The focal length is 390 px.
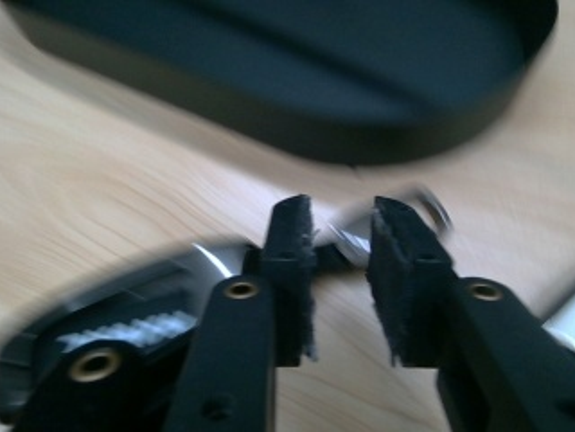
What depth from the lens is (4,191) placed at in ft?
0.546

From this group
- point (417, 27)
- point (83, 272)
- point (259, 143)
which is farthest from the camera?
point (417, 27)

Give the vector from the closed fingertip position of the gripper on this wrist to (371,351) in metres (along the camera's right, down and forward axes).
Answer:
(0.011, 0.035, 0.007)

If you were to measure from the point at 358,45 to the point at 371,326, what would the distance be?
13.8 centimetres

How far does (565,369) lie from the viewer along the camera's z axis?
0.166ft

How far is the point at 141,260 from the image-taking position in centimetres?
14.4

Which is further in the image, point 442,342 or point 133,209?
point 133,209

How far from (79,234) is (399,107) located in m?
0.140

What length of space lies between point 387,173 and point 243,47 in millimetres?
103

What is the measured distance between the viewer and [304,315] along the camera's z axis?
0.078 meters

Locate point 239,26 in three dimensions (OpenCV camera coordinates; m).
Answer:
(-0.025, -0.100, 0.207)

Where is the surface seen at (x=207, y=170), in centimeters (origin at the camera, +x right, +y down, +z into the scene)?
(-3.3, -1.9, 16.3)

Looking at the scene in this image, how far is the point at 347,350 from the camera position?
4.73 inches

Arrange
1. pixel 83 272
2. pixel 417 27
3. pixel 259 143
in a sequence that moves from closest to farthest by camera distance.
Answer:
pixel 83 272, pixel 259 143, pixel 417 27

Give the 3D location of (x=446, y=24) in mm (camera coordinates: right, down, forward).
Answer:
(81, -98, 194)

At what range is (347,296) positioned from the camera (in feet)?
0.424

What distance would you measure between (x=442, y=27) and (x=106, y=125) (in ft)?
0.557

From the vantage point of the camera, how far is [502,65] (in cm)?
17.6

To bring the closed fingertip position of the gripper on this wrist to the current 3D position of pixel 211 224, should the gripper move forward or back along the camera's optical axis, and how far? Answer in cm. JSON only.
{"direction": "forward", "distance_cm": 3.7}

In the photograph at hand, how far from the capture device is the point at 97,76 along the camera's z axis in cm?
19.6

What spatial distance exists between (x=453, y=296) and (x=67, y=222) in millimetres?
145

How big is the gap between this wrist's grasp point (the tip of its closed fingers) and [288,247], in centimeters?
3.5

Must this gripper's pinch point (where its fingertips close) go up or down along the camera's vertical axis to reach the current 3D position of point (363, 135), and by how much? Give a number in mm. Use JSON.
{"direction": "up", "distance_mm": 34}

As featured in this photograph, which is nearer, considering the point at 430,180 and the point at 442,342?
the point at 442,342

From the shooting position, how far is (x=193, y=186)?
0.522 ft

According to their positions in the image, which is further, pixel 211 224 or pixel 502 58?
pixel 502 58

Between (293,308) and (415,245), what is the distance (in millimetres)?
27
